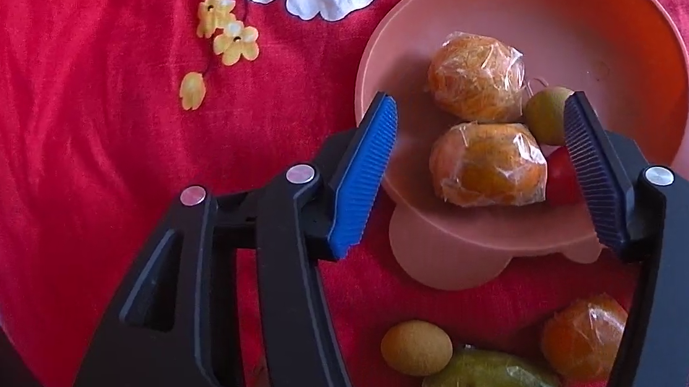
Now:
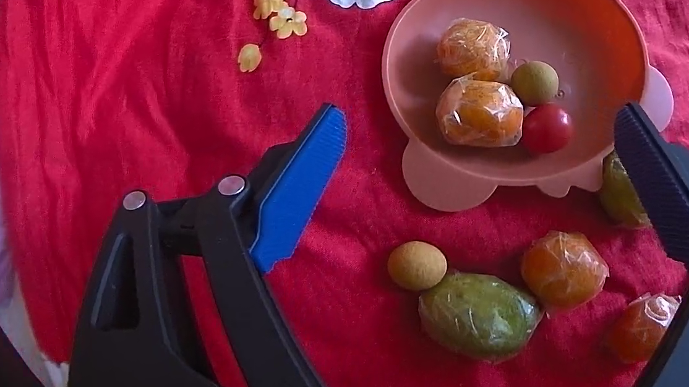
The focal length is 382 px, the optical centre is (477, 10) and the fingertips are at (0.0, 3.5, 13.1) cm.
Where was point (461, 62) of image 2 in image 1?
[461, 98]
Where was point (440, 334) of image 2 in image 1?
out of view
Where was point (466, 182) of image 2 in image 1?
[473, 254]
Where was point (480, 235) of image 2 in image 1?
[492, 315]
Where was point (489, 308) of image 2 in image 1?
out of view
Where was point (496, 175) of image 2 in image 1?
[510, 244]
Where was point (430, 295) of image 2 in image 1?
[436, 383]
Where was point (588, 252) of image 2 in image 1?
[621, 323]
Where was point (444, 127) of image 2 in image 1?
[442, 192]
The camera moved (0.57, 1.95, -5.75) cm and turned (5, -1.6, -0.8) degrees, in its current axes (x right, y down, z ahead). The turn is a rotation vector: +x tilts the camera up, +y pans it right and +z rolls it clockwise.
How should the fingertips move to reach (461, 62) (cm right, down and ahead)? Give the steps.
In image 1: (461, 98)
Lens distortion: small
Corrected for the turn = (461, 98) rotated by (-5, 1.6, 0.8) degrees = (470, 134)
Disparity in y = 134 - 62 = 72 px
Pixels from centre = 134 - 10 = 124 px
Depth = (focal length · move down - pixels from centre · move ahead) / disparity = (382 · 1.95 - 124 · (-5.75)) / 72 = (744.9 - (-713)) / 72 = 1457.9 / 72 = 20.2 cm
Right of the camera = (x - centre x) · depth / focal length = (461 - 477) · 20.2 / 382 = -0.8 cm
Down from the camera = (y - centre y) · depth / focal length = (62 - 10) · 20.2 / 382 = 2.7 cm
Offset = (right, down, depth) - fingertips = (-0.8, 2.7, 20.2) - (0.0, 3.5, 13.1) = (-0.8, -0.8, 7.1) cm
Between the fingers? no
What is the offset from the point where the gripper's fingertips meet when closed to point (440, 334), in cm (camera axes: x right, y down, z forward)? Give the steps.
In image 1: out of view, so can't triangulate
Depth by eye ≈ 12.1 cm
Right of the camera ≈ -1.6 cm
Down from the camera ≈ 14.2 cm
Offset = (right, down, depth) - fingertips = (-1.6, 14.2, 12.1) - (0.0, 3.5, 13.1) = (-1.6, 10.7, -1.0) cm
Between the fingers? no
